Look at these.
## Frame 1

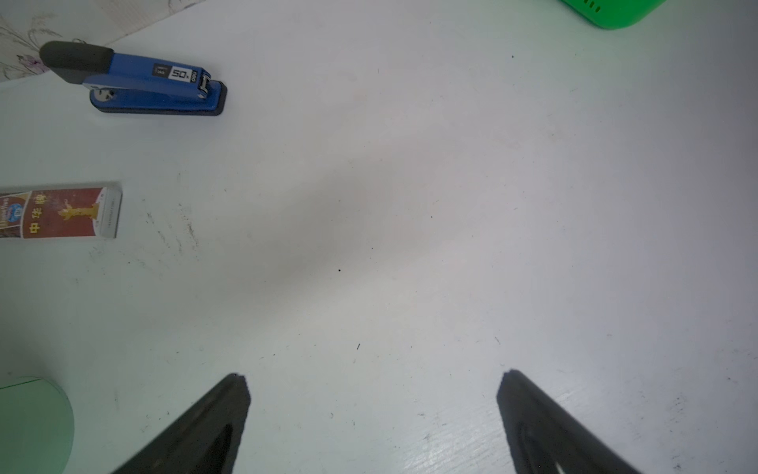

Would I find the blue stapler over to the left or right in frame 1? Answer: Left.
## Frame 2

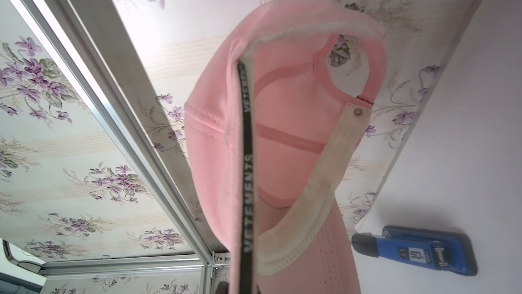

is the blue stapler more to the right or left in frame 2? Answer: Right.
